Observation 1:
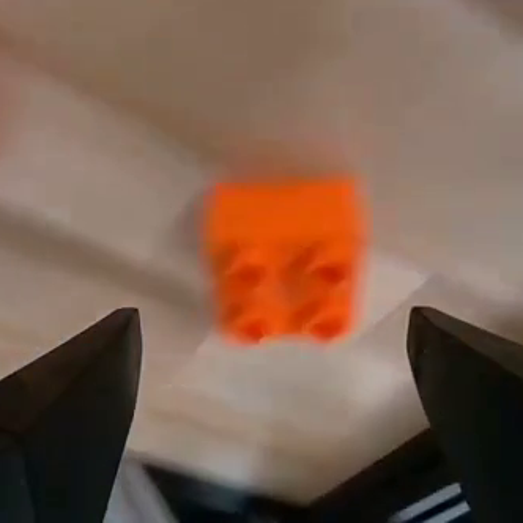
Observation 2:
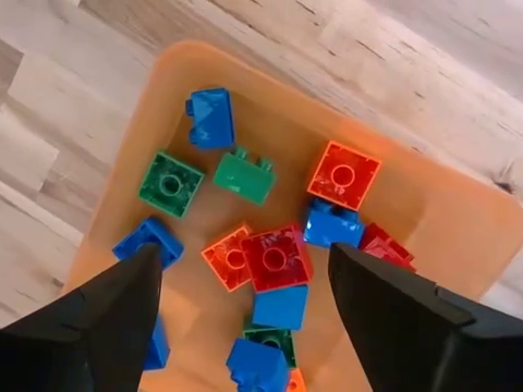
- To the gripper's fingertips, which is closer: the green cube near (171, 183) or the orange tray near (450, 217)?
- the green cube
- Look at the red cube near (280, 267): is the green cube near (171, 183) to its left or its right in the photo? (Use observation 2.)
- left
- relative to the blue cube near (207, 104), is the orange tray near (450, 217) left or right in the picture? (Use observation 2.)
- right
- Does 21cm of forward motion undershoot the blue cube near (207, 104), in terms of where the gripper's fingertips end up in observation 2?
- no
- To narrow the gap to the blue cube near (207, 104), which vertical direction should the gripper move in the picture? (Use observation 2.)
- up
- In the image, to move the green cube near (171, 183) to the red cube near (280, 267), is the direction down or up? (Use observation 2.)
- down
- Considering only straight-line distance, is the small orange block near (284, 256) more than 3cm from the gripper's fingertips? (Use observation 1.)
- no
